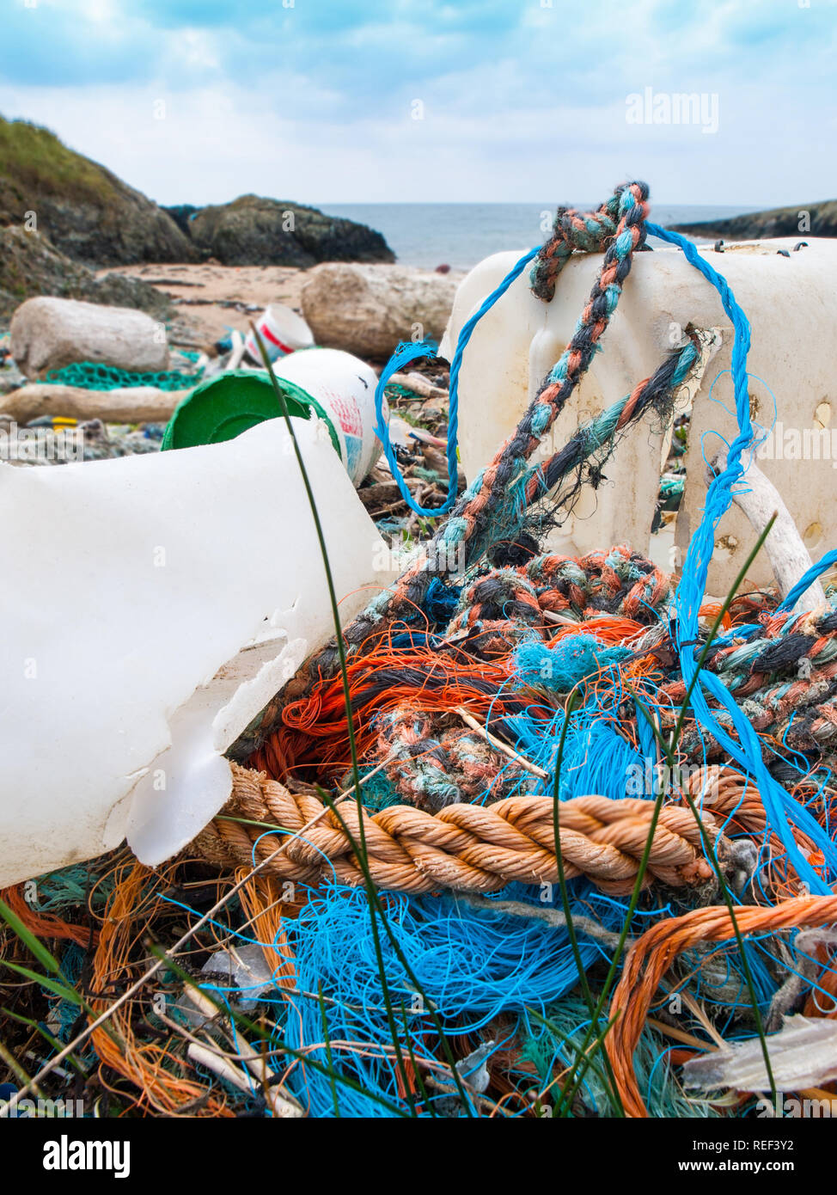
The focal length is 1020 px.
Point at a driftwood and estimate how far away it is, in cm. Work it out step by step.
Pixel: (780, 535)
Edge pixels: (725, 453), (815, 609)
Size in pixels = sqrt((815 - 725)^2 + (609 - 453)^2) = 180 px
Real size ≈ 14.8 cm
Depth = focal length * real size / size in pixels = 1020 * 14.8 / 180 = 83.9 cm
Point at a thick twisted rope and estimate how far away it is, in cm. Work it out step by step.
Pixel: (457, 840)
Edge pixels: (203, 833), (723, 851)
Size in pixels = sqrt((723 - 203)^2 + (851 - 833)^2) = 520 px
Real size ≈ 32.3 cm
Depth = focal length * real size / size in pixels = 1020 * 32.3 / 520 = 63.4 cm
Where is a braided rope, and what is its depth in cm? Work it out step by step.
Pixel: (496, 474)
Edge pixels: (242, 756), (644, 183)
Size in pixels = sqrt((644 - 242)^2 + (756 - 183)^2) = 700 px
Real size ≈ 59.2 cm
Depth = focal length * real size / size in pixels = 1020 * 59.2 / 700 = 86.3 cm
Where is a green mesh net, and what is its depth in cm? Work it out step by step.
Pixel: (119, 377)
Edge pixels: (46, 374), (199, 380)
Size in pixels = sqrt((199 - 46)^2 + (380 - 374)^2) = 153 px
Real size ≈ 42.2 cm
Depth = focal length * real size / size in pixels = 1020 * 42.2 / 153 = 281.3 cm
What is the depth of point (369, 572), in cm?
86.4
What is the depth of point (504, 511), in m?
0.874
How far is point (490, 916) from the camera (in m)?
0.659
